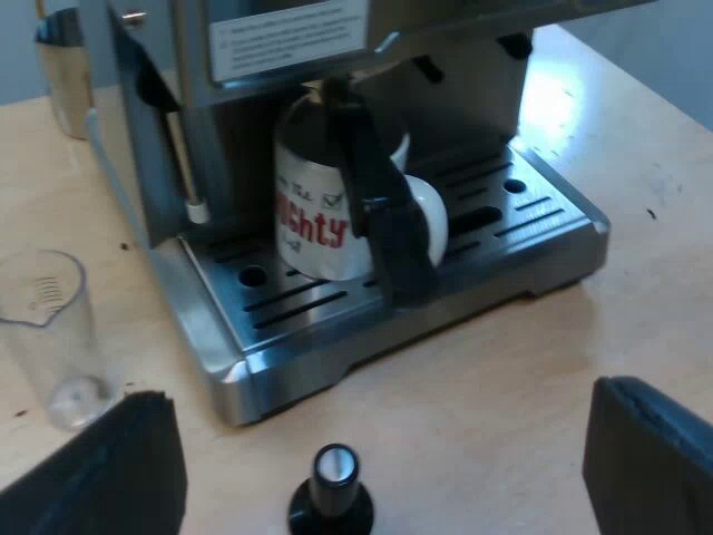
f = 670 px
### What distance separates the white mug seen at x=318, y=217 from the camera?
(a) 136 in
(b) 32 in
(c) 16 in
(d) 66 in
c

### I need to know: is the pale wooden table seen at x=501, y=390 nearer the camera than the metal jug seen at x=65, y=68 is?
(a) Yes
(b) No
a

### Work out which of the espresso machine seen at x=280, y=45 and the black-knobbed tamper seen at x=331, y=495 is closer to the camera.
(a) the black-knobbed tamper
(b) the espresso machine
b

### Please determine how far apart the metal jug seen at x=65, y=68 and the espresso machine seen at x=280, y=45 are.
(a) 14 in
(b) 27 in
a

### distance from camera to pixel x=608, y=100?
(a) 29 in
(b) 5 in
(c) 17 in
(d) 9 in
a

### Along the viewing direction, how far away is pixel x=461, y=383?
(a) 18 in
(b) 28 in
a

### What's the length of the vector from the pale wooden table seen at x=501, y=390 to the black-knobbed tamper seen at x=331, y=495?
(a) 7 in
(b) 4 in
a

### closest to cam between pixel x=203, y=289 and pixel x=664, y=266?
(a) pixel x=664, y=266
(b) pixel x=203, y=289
b

